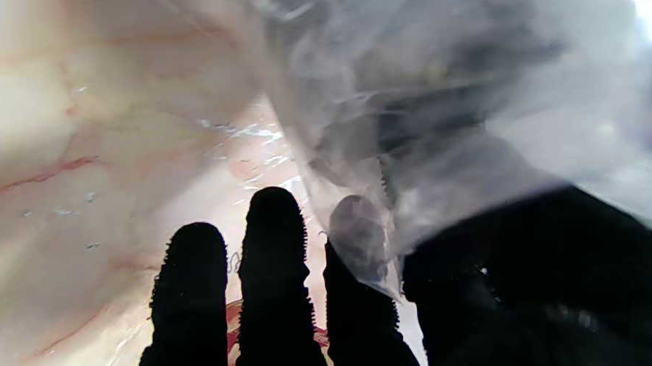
So is the surface at (x=14, y=251) further from the camera than 9.6 in, would you say?
No.
Which one is more in the foreground, the surface at (x=262, y=157) or the surface at (x=5, y=9)? Tell me briefly.
The surface at (x=5, y=9), I think.
At what distance from the camera does the surface at (x=171, y=115) appear in inches? Roughly is fine. Tell me briefly.
Close to 8 in.
From where the camera stands, is the surface at (x=252, y=186) or the surface at (x=110, y=186) closer? Answer in a sentence.
That would be the surface at (x=110, y=186).
Estimate how far from the lens the surface at (x=44, y=335) is. (Unit: inches) Roughly is fine. Tell me briefly.
Close to 7 in.
